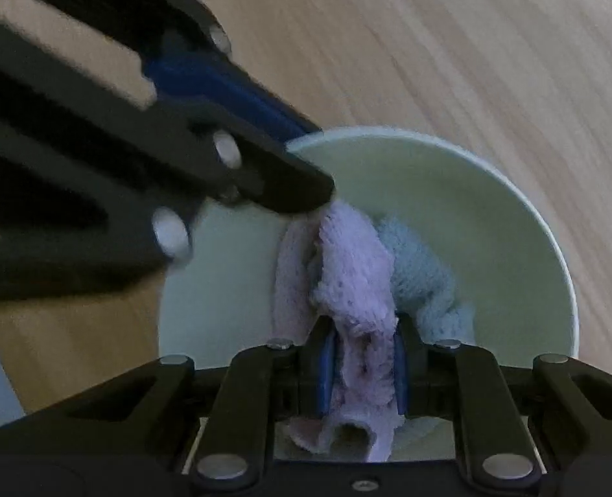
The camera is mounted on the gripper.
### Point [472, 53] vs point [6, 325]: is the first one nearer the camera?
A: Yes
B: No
A: Yes

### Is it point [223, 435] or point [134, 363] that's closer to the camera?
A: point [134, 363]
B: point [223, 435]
B: point [223, 435]

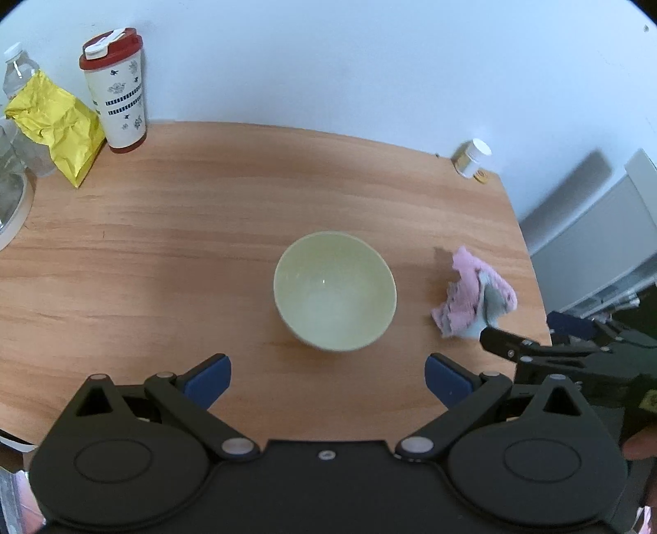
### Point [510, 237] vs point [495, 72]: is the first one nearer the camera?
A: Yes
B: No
B: No

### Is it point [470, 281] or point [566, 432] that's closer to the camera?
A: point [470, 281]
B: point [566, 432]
B: point [566, 432]

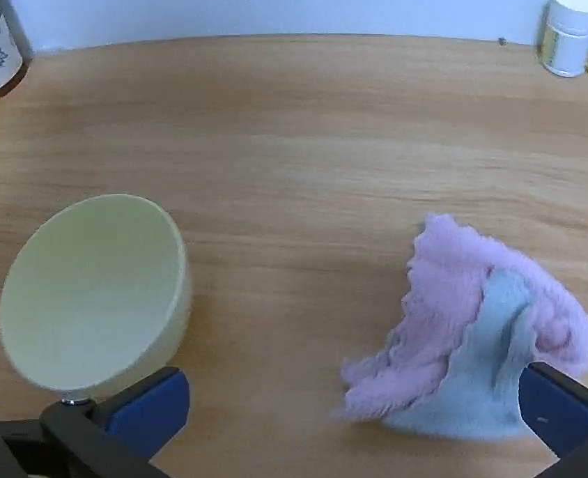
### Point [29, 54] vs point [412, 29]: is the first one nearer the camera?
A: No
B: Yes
A: No

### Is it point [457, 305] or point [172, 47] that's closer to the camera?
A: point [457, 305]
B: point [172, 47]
A: point [457, 305]

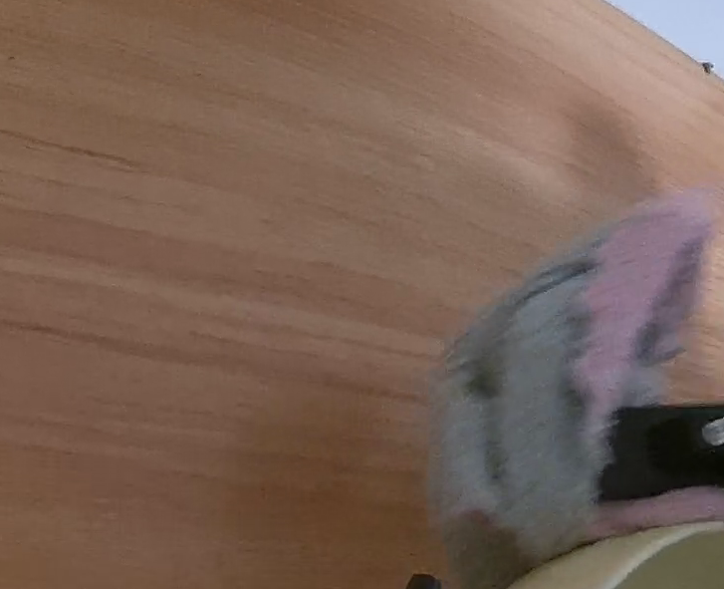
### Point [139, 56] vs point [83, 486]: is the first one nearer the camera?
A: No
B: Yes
A: No

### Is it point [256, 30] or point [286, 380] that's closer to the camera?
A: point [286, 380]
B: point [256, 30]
A: point [286, 380]

